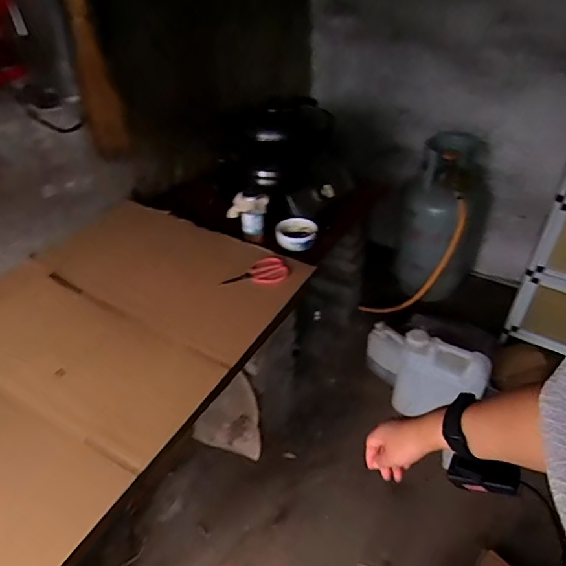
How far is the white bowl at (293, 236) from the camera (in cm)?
121.1
